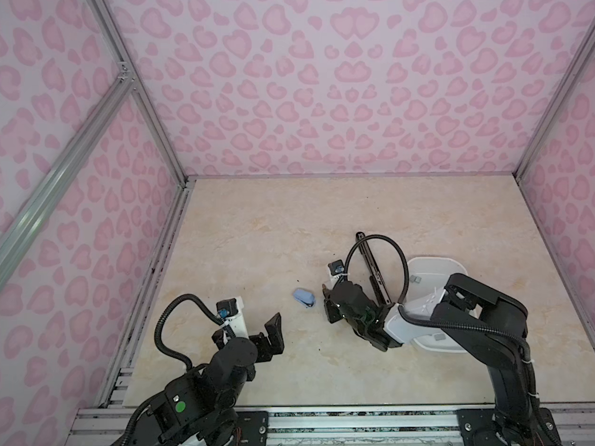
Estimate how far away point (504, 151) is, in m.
1.204
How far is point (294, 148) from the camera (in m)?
1.189
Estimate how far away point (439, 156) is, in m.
1.210
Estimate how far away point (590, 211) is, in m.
0.952
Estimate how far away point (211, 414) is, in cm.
56.5
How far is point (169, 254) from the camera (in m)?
1.056
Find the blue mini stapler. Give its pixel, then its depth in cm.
(307, 298), 91.5 cm
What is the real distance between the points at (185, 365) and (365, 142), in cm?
81.9
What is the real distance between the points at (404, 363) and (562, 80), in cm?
87.8
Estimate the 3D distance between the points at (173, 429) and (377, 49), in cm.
93.2
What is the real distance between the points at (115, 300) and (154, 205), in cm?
31.2
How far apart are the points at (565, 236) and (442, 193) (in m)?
0.375
